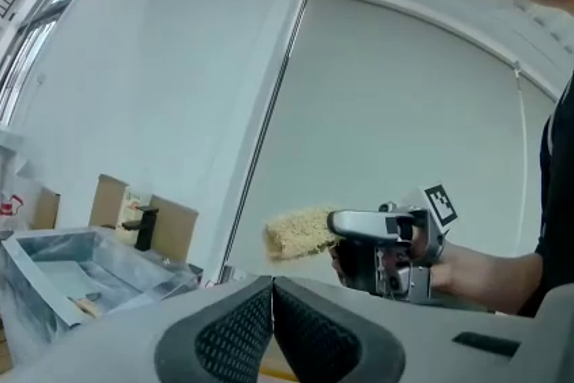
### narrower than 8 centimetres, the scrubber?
Yes

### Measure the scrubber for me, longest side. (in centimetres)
7 centimetres

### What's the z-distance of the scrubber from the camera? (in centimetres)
21 centimetres

